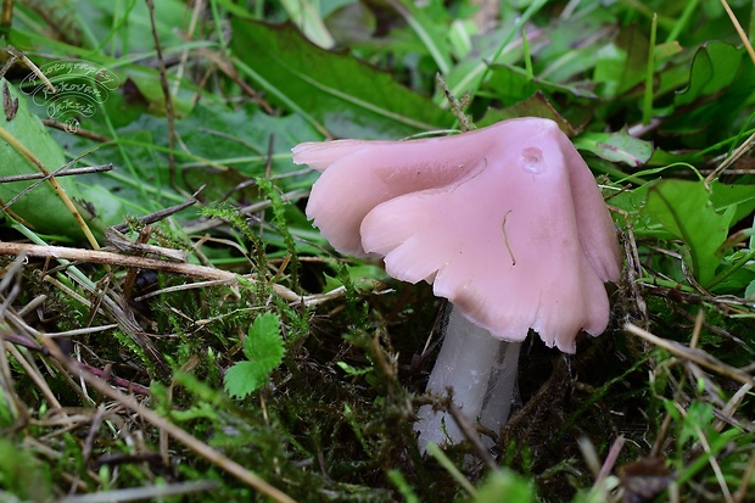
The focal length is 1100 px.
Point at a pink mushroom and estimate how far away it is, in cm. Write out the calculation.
Position in the image: (476, 245)
Edges: (337, 140), (574, 340)
Size in pixels = √((574 − 337)² + (340 − 140)²) = 310 px
Actual size ≈ 4.4 cm
Depth = focal length × actual size / size in pixels = 1100 × 4.4 / 310 = 15.6 cm
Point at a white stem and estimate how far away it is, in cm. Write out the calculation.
Position in the image: (469, 381)
Edges: (445, 442), (488, 333)
Size in pixels = √((488 − 445)² + (442 − 333)²) = 117 px
Actual size ≈ 1.8 cm
Depth = focal length × actual size / size in pixels = 1100 × 1.8 / 117 = 16.9 cm
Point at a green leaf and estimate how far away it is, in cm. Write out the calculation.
Position in the image: (331, 87)
Edges: (234, 43), (446, 126)
Size in pixels = √((446 − 234)² + (126 − 43)²) = 228 px
Actual size ≈ 4.9 cm
Depth = focal length × actual size / size in pixels = 1100 × 4.9 / 228 = 23.6 cm
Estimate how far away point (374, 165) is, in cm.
16.2
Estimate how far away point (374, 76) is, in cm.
23.4
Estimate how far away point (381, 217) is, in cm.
15.3
